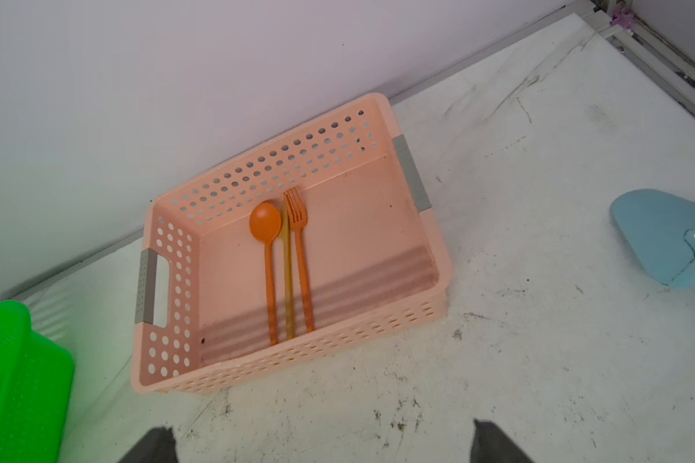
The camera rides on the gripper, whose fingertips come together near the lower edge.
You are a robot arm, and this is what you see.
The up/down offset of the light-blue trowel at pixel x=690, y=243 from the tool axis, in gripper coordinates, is 49 millimeters down.
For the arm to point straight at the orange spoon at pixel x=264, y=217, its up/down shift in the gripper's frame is 111 millimeters down.
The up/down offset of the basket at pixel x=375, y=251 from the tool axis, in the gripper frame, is 118 millimeters down.
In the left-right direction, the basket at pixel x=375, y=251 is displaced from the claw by 65 millimeters right.
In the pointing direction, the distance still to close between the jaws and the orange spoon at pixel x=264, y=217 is 347 millimeters.
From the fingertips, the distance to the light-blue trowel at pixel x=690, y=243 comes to 324 millimeters.
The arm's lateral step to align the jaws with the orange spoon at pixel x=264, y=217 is 57 millimeters left.
